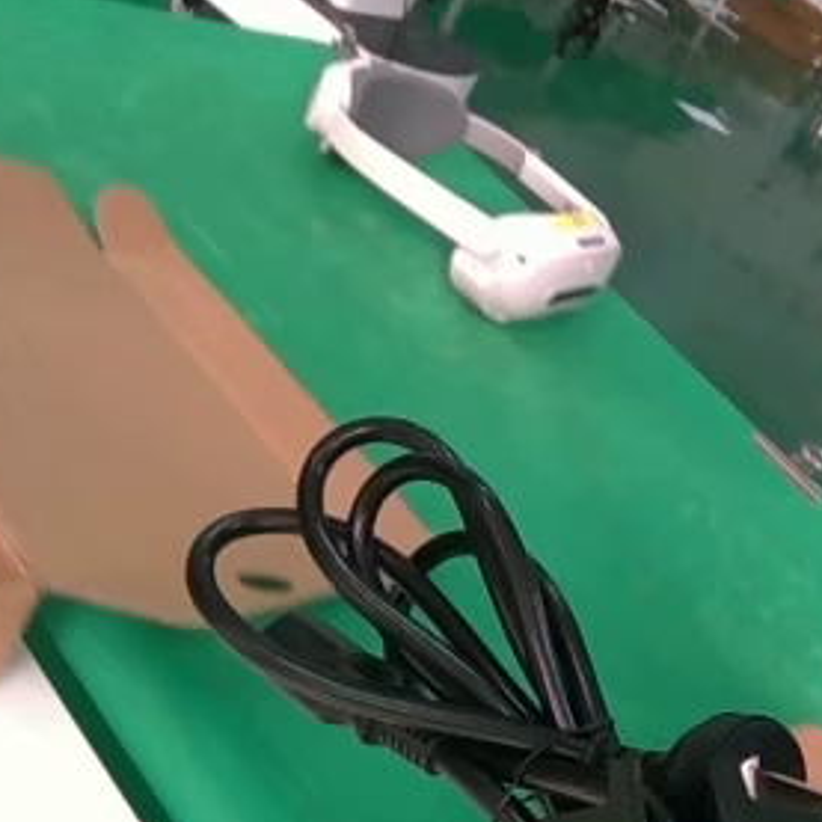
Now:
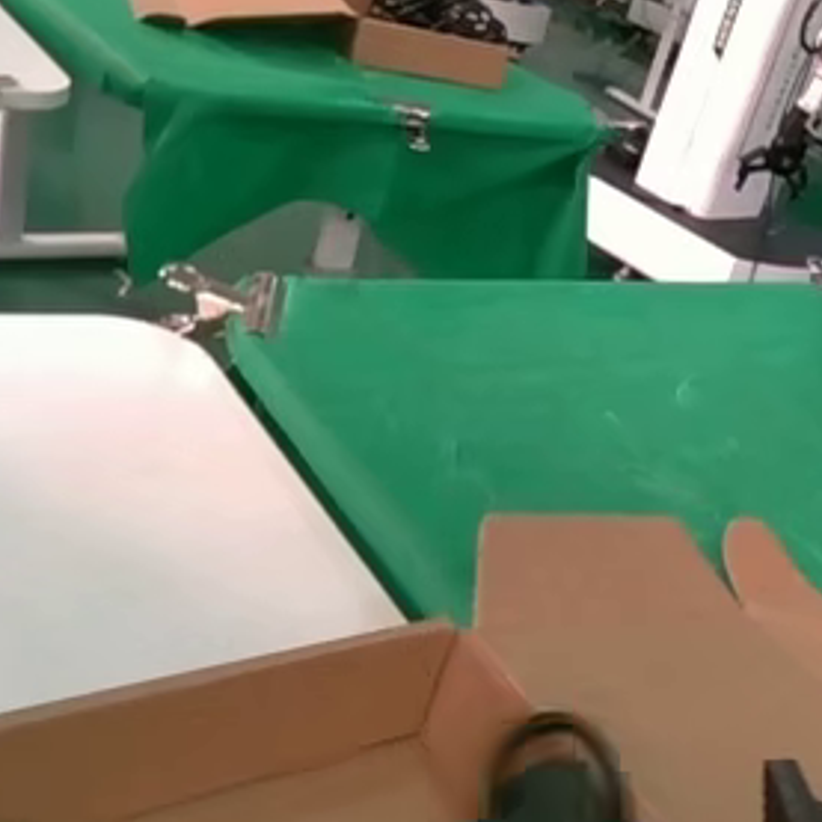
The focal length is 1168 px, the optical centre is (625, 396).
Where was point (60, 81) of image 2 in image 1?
out of view
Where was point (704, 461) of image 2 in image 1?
[126, 153]
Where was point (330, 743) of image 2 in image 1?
out of view
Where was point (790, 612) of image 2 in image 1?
[145, 267]
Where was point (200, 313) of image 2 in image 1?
out of view
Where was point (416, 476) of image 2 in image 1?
out of view
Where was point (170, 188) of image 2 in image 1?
out of view
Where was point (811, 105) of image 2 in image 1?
out of view
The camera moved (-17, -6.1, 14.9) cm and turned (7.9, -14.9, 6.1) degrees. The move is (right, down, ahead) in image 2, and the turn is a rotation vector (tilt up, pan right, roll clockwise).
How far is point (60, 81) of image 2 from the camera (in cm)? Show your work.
In image 1: out of view, so can't triangulate
Estimated depth ≈ 93.5 cm
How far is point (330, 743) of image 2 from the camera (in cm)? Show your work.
In image 1: out of view, so can't triangulate
Estimated depth ≈ 39.7 cm
